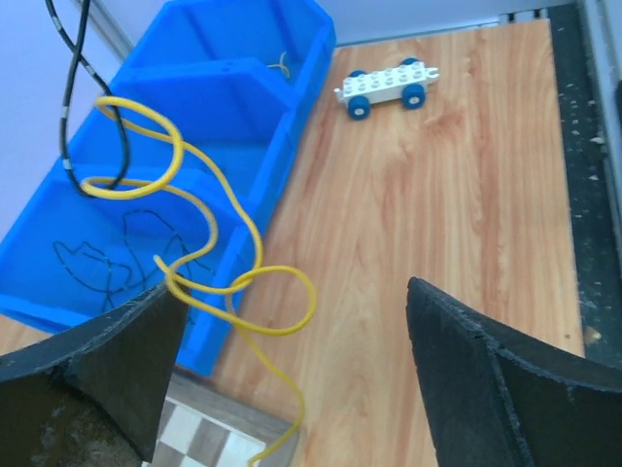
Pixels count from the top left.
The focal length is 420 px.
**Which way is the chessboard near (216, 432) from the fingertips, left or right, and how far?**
Left 67 millimetres

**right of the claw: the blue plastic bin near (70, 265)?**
No

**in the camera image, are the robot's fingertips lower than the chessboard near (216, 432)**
No

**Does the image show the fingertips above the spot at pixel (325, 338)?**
Yes

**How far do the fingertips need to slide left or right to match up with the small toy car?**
Right 118 millimetres

